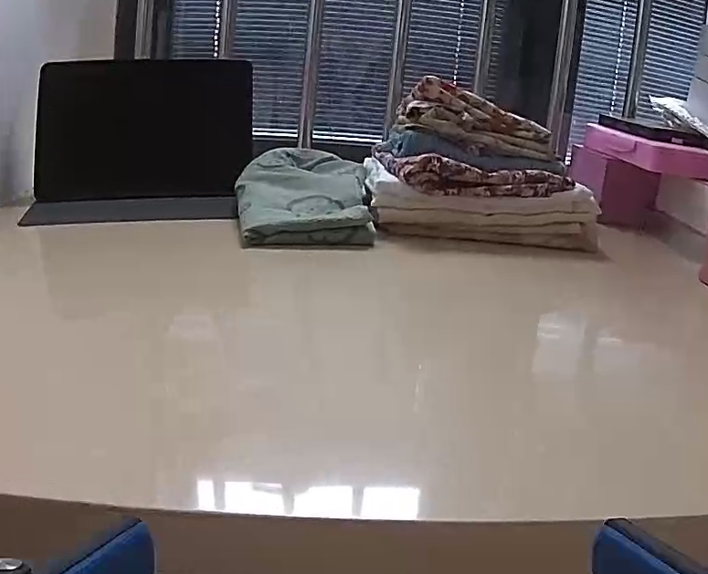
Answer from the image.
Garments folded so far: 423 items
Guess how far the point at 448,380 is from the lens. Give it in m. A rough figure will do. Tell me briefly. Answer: About 0.44 m from the camera.
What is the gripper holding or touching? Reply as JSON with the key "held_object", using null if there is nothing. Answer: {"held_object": null}
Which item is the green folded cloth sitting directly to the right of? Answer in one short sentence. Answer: The green folded cloth is directly to the right of the black-screened device.
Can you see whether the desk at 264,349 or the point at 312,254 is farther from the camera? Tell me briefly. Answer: The point at 312,254 is further.
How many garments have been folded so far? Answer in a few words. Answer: 423 items
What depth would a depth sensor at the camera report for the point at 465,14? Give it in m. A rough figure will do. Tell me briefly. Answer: About 1.05 m.
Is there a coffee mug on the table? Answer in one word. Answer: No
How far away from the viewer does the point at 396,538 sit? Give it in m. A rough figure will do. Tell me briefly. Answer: It's roughly 0.29 m from the lens.
